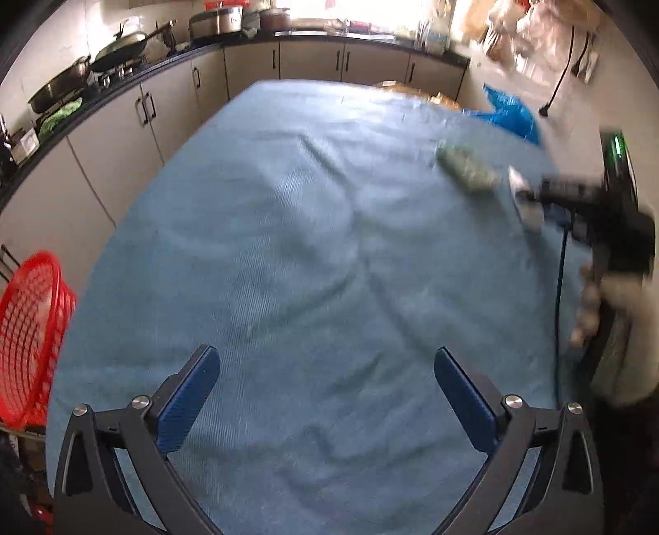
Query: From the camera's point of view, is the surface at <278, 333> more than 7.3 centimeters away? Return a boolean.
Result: True
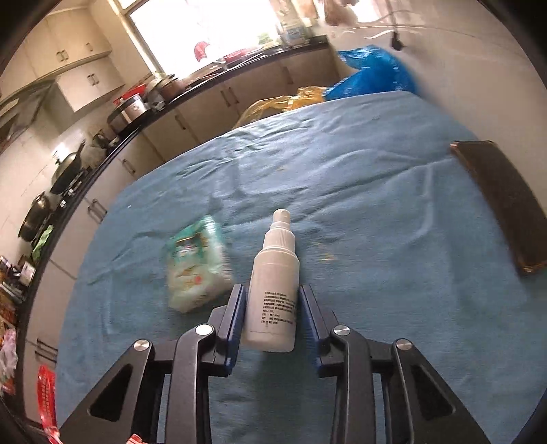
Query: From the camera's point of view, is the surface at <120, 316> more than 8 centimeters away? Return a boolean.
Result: True
